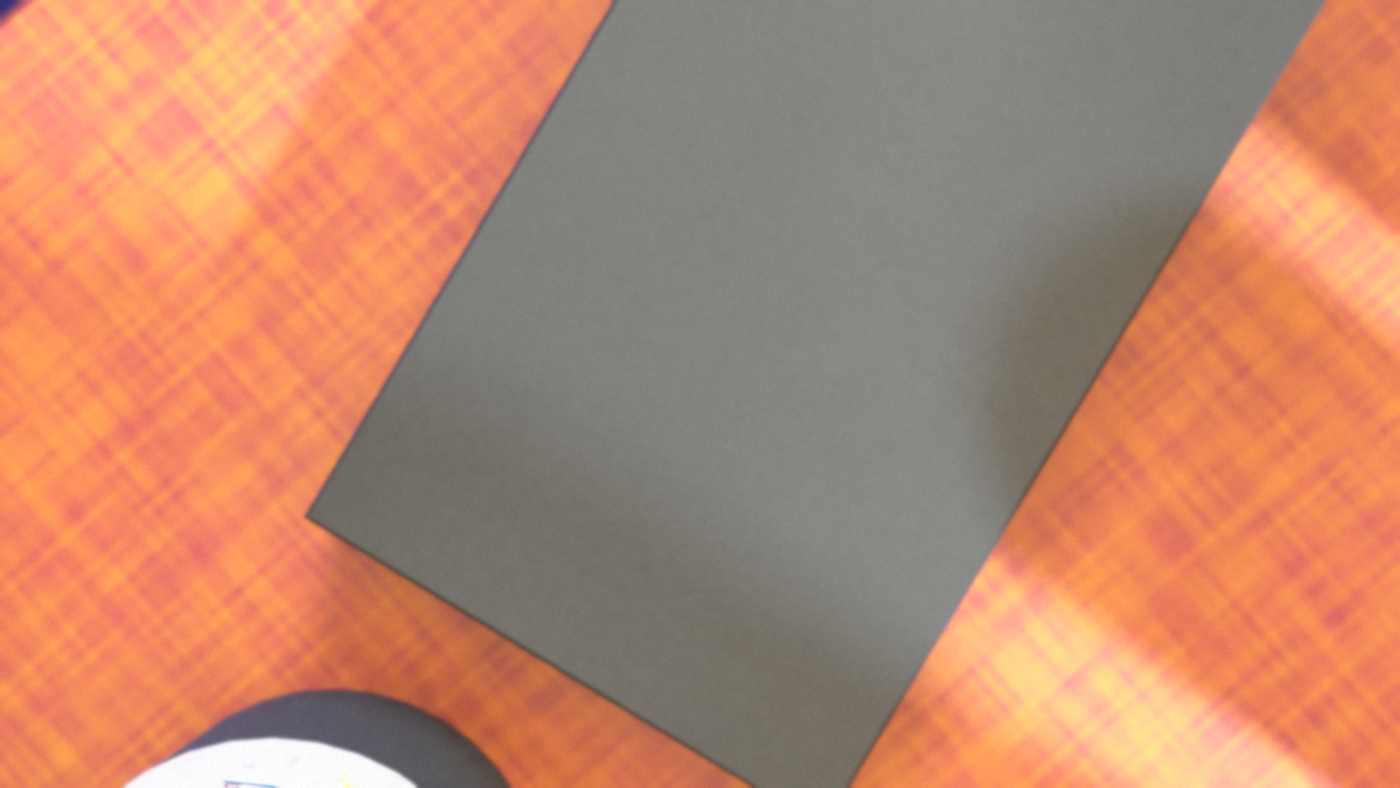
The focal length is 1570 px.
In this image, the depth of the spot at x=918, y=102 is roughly 25.2 cm.
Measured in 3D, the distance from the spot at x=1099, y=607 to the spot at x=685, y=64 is 12.0 cm.
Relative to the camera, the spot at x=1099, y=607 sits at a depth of 27.9 cm.
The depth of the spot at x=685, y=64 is 25.2 cm.
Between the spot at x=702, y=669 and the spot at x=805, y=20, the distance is 10.6 cm.
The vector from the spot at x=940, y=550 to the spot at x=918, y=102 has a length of 7.2 cm.
